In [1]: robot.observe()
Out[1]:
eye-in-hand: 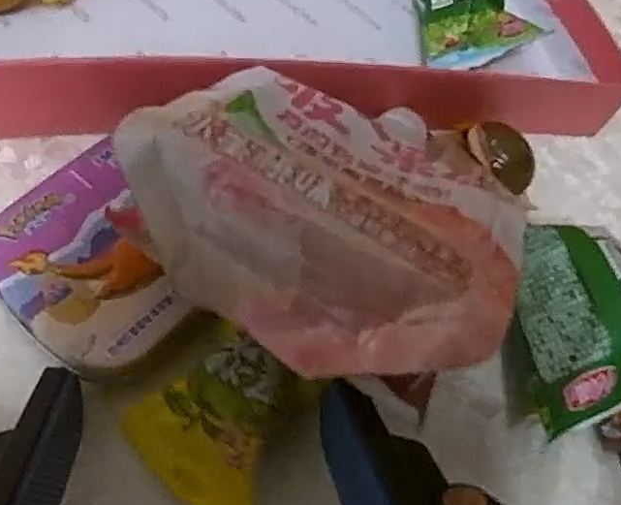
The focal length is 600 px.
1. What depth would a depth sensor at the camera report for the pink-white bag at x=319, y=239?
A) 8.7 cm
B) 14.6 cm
A
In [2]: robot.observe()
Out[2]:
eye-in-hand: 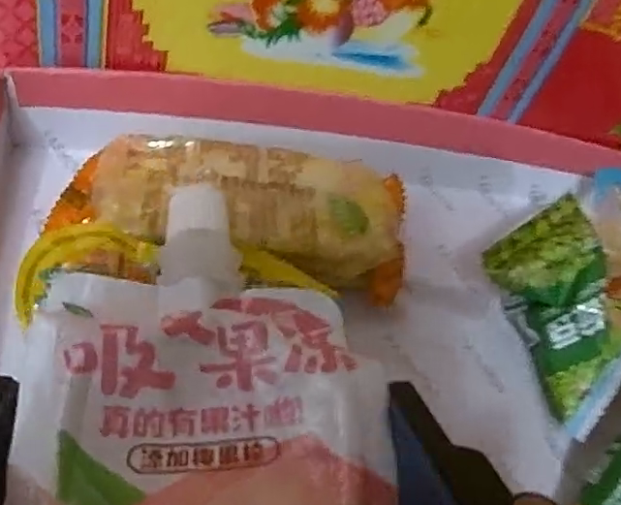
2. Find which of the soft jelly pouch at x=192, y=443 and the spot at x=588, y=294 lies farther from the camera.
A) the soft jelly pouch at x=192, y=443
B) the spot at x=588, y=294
B
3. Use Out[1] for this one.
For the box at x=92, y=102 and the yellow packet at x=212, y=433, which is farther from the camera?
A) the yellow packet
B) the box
B
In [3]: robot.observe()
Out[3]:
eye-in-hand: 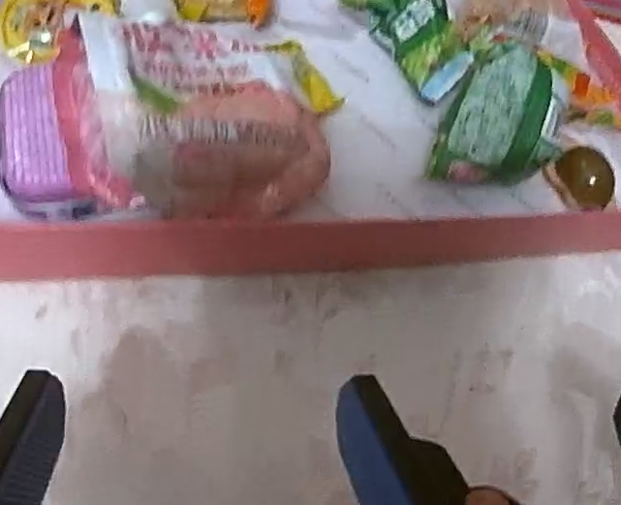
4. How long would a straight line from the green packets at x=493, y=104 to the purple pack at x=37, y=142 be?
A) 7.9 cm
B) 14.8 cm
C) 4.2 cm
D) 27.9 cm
B
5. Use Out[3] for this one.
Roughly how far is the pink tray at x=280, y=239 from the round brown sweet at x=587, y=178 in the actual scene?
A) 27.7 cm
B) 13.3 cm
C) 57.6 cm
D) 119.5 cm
B
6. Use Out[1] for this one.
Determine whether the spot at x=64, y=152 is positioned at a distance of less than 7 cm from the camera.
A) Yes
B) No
B
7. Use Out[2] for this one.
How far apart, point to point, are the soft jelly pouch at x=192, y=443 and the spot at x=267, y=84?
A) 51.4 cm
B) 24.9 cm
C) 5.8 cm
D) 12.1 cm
D
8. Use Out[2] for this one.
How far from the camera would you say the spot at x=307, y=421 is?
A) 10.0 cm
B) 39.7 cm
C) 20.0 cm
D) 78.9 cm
A
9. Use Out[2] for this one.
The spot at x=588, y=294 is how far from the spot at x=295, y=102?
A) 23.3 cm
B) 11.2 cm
B
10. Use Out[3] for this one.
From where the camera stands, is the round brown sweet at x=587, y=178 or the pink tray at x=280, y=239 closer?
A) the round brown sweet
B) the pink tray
B
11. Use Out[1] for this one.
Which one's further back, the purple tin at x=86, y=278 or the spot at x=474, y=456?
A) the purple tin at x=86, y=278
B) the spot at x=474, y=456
B
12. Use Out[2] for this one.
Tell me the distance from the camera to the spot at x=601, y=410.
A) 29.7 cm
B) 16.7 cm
B
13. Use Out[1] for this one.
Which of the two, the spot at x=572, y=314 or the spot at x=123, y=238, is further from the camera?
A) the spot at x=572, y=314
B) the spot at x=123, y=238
A
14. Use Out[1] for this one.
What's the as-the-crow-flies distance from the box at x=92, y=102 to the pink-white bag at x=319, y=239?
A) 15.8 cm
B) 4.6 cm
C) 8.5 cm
C
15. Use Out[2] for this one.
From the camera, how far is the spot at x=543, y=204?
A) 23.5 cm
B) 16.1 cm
A
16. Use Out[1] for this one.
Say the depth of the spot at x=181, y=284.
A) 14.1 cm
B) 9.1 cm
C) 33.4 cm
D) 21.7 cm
B
